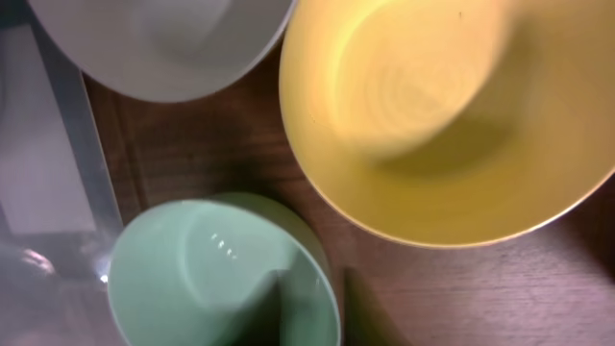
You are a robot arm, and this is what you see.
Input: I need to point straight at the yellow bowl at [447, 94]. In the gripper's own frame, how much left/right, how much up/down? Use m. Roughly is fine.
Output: It's 0.07m to the right and 0.04m up in the gripper's frame.
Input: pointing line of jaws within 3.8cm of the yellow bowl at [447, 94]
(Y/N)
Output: N
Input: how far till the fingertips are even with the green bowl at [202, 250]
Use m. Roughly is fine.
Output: Roughly 0.08m.
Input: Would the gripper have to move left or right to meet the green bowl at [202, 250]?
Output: Looks like left.
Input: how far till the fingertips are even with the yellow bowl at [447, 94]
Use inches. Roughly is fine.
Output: About 3in.
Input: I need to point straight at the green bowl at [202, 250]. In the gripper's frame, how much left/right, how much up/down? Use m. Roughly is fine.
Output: In the end effector's frame, pointing the fingers straight at the green bowl at [202, 250] calls for a shift of 0.06m to the left and 0.05m down.
